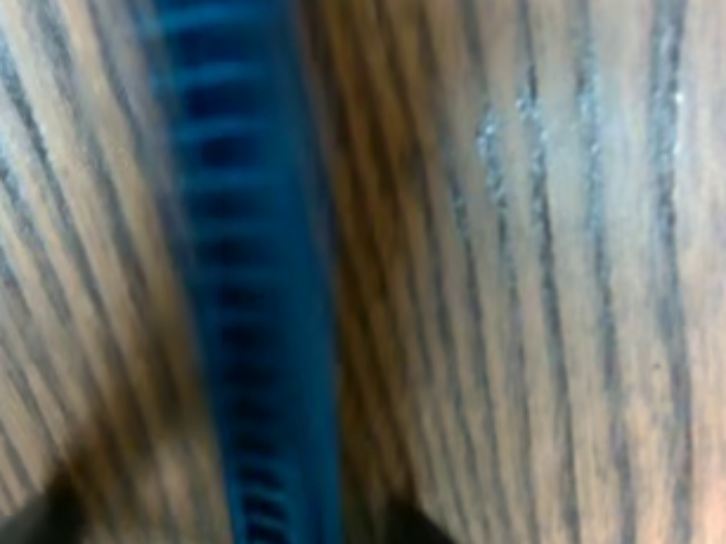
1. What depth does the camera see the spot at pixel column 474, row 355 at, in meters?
0.084
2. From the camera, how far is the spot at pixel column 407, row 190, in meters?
0.073
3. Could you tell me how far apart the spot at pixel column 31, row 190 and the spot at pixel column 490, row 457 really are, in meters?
0.059
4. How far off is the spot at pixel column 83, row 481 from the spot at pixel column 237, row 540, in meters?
0.019
